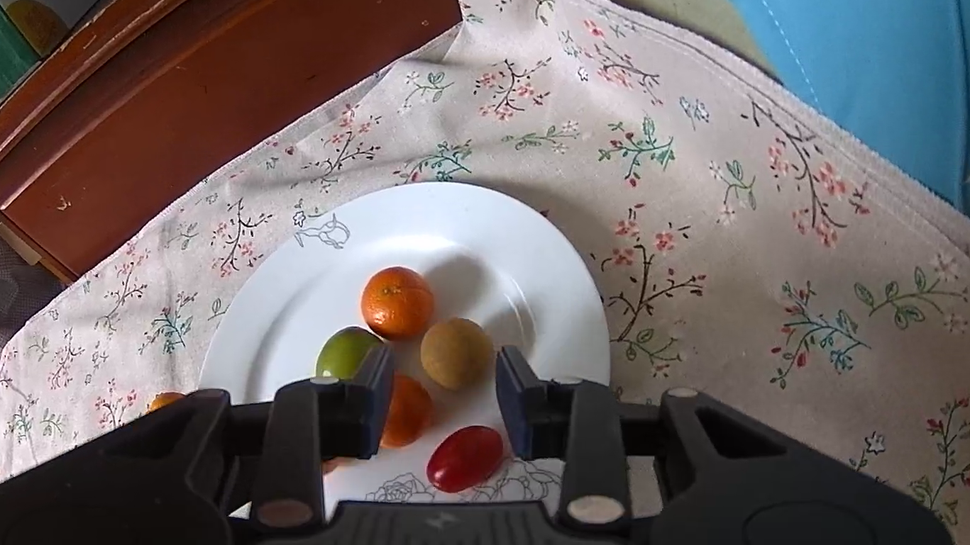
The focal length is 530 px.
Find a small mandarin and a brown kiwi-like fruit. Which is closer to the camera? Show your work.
Small mandarin: at (397, 303), depth ≈ 22.3 cm
Brown kiwi-like fruit: at (458, 353), depth ≈ 19.7 cm
Compare the depths: 19.7 < 22.3
Closer: brown kiwi-like fruit
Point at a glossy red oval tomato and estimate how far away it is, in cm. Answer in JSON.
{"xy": [466, 459], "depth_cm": 17.7}
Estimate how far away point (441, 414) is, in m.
0.206
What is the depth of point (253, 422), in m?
0.087
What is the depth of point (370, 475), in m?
0.202
